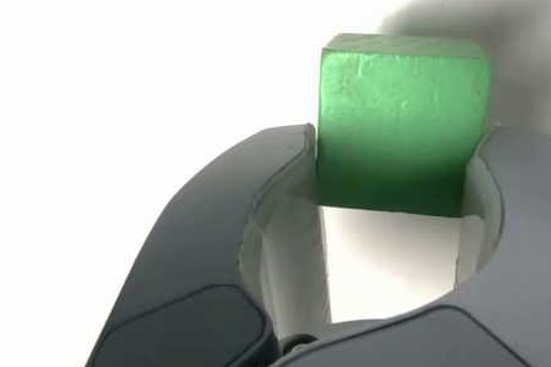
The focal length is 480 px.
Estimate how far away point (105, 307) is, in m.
0.292
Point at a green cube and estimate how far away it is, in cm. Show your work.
Position in the image: (403, 99)
Opposite edges: (319, 117), (483, 130)
Span in pixels = sqrt((483 - 319)^2 + (130 - 117)^2) = 165 px
Real span ≈ 3.6 cm
Distance from the camera = focal length * real span / span in pixels = 480 * 3.6 / 165 = 10.5 cm
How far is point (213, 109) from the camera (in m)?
0.215
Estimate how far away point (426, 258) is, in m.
0.226
